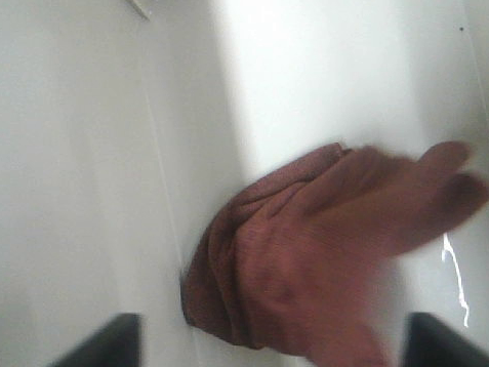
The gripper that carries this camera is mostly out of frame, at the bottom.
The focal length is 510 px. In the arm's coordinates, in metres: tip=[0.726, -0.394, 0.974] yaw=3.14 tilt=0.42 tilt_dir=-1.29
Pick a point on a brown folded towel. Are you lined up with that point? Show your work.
Brown folded towel: at (293, 268)
Spot straight below the gripper: (305, 282)
Offset right in the image: about -0.008 m
Offset up in the image: about 0.009 m
Image right, in the arm's axes = (cos(yaw), sin(yaw)) = (cos(3.14), sin(3.14)) = (-1.000, 0.002)
Image up, in the arm's axes = (-sin(yaw), cos(yaw)) = (-0.002, -1.000)
Move = offset right * image right + offset up * image up = -0.008 * (-1.000, 0.002) + 0.009 * (-0.002, -1.000) = (0.008, -0.009) m
New position = tip + move = (0.726, -0.394) + (0.008, -0.009) = (0.734, -0.403) m
Distance to move = sqrt(0.008^2 + (-0.009)^2) = 0.012 m
Lined up (within 0.02 m)? 0.012 < 0.02, so yes
